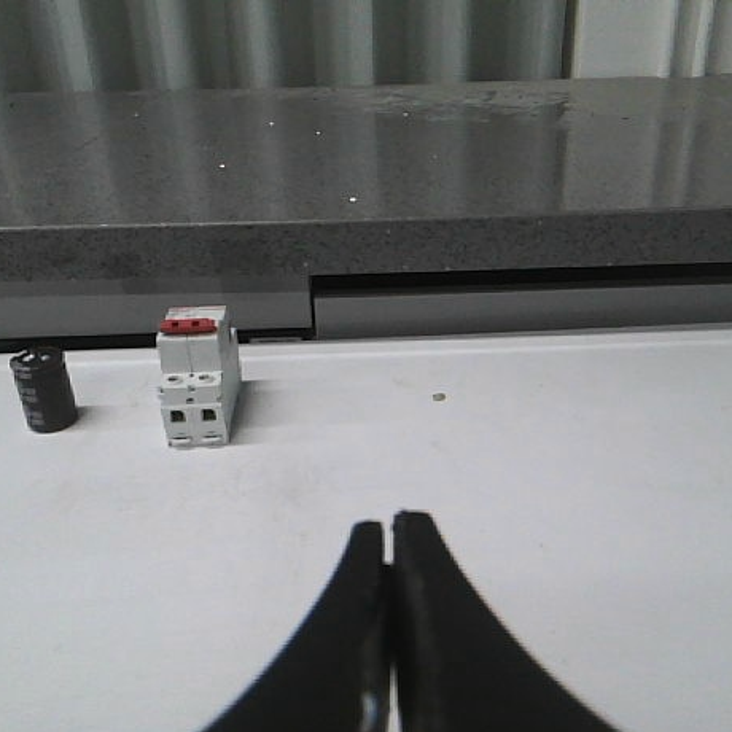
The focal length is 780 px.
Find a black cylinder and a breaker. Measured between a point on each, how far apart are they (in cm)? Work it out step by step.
Black cylinder: pixel (42, 381), depth ≈ 46.5 cm
Breaker: pixel (196, 338), depth ≈ 44.9 cm
Difference across the image ≈ 9.8 cm
Depth difference = 46.5 - 44.9 = 1.6 cm
Total distance = sqrt(difference across the image^2 + depth difference^2) = sqrt(9.8^2 + 1.6^2) = 9.9 cm
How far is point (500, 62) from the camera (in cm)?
104.8
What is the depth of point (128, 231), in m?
0.529
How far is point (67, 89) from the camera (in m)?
1.055
